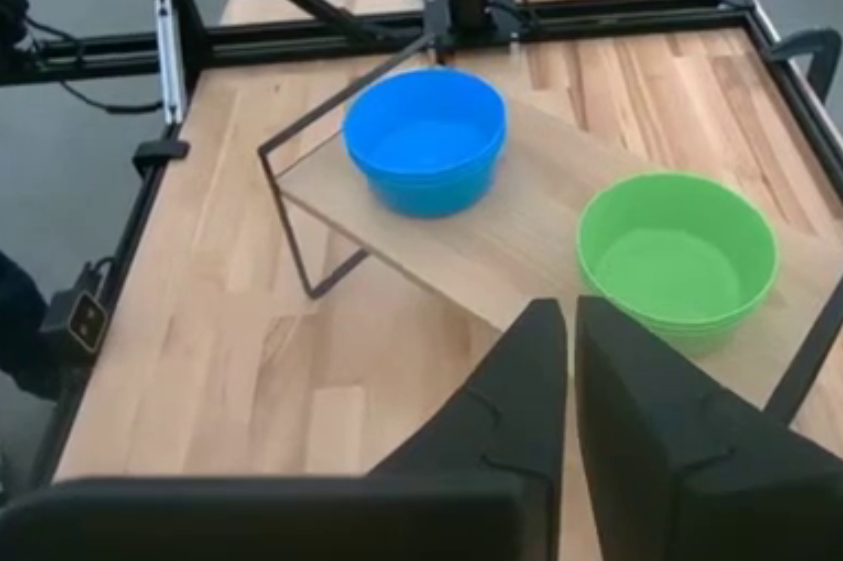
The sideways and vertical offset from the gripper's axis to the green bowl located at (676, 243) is 105 mm right and 137 mm down.
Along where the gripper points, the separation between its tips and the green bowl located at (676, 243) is 345 mm.
